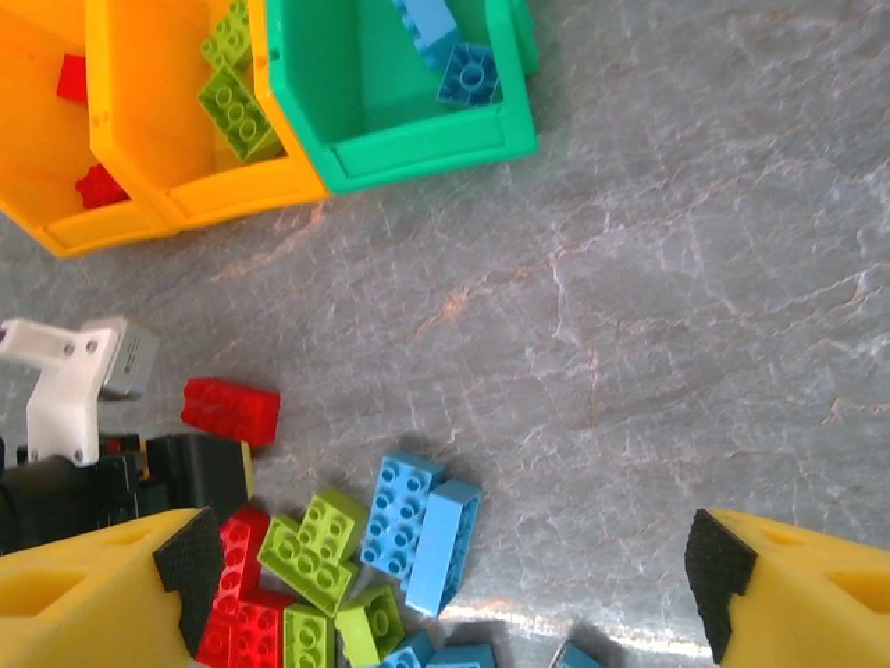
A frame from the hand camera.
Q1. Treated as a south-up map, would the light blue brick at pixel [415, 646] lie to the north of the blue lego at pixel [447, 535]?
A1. yes

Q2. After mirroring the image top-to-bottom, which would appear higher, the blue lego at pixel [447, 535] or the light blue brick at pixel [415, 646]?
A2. the light blue brick

